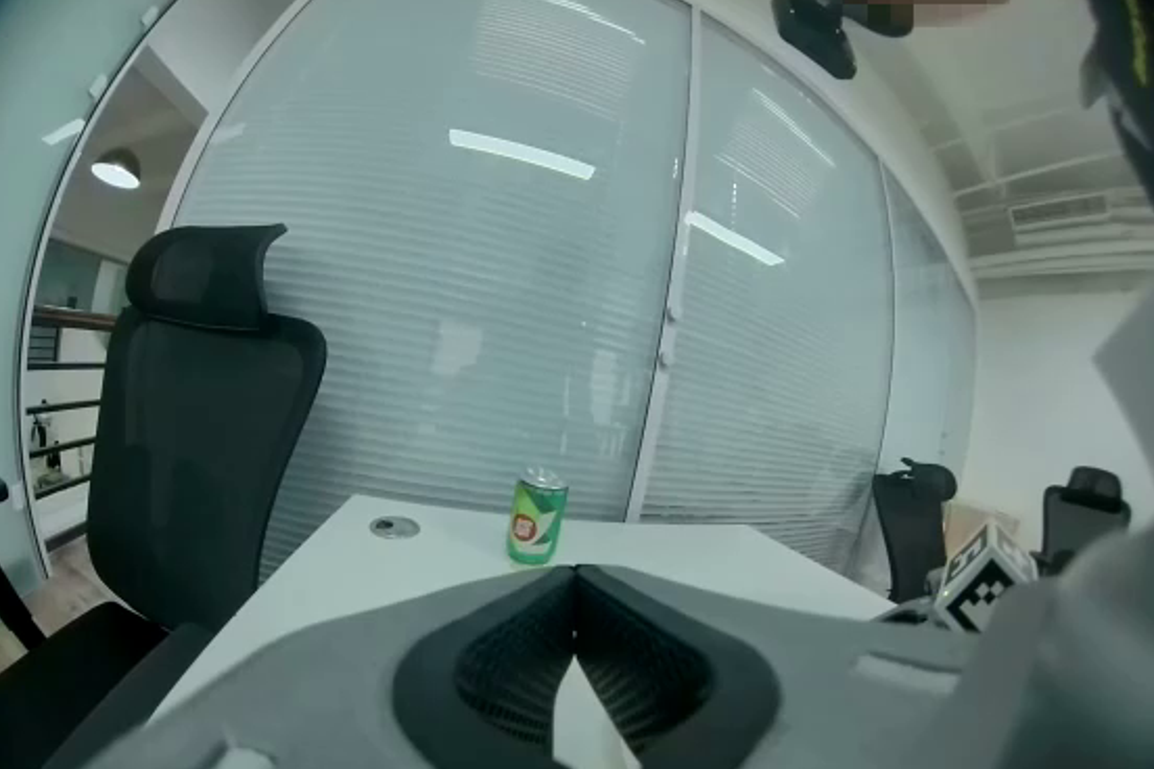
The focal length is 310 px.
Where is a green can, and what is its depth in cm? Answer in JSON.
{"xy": [542, 498], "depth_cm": 36.0}
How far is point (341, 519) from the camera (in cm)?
35.8
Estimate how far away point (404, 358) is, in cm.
50.1
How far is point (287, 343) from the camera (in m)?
0.341
